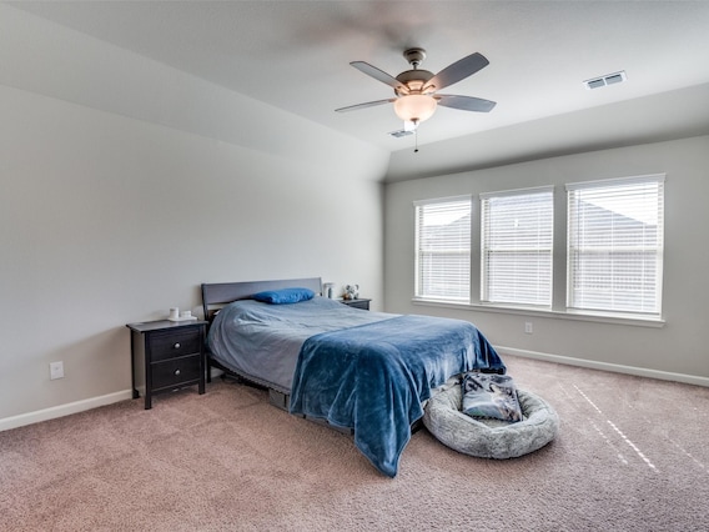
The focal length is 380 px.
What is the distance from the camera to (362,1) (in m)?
2.25

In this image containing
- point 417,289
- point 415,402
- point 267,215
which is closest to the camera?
point 415,402

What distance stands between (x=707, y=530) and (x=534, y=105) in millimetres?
3486

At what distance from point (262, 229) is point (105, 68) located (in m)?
2.07

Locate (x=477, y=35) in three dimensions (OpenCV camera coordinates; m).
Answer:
(0.83, -1.56, 2.56)

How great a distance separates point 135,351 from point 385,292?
3741mm

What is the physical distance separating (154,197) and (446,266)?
3826 mm

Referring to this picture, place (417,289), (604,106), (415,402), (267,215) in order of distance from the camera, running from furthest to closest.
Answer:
(417,289), (267,215), (604,106), (415,402)

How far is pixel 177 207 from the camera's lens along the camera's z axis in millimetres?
3841

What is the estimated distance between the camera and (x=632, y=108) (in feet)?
11.9

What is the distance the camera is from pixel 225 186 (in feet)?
13.8

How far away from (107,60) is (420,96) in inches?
93.0

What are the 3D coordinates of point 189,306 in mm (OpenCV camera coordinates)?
(-1655, 408, 3908)

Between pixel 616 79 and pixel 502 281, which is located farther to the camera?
pixel 502 281

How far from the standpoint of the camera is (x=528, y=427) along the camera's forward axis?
239cm

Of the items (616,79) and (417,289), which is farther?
(417,289)

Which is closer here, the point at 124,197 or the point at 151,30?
the point at 151,30

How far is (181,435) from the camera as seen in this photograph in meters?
2.79

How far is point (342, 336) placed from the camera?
2.82 m

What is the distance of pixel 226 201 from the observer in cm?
422

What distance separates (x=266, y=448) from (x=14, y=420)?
197cm

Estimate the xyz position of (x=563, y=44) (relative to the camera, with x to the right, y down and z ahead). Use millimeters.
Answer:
(1475, -1561, 2636)

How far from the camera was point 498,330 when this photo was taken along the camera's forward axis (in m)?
5.00
